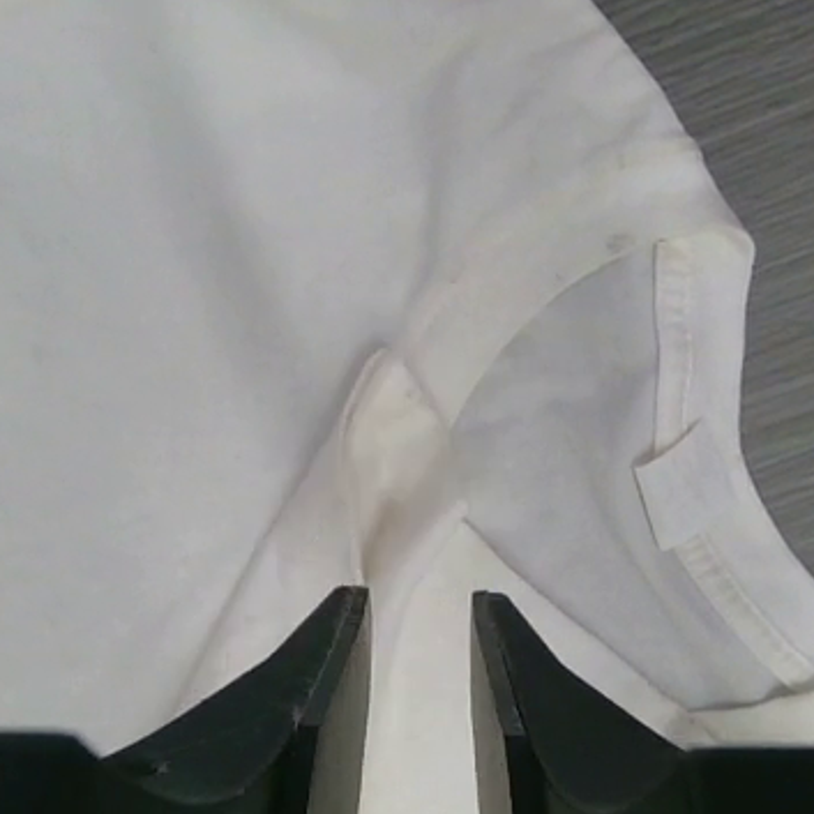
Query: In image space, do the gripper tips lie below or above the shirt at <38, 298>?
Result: The gripper tips appear below the shirt at <38, 298> in the picture.
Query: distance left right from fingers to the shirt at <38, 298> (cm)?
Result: From here, 10.5 centimetres to the left.
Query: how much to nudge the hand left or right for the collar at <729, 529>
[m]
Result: Around 0.090 metres to the right.
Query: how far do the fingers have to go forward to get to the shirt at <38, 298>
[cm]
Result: 11.8 centimetres more.
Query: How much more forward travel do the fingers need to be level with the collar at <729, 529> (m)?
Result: 0.084 metres ahead.
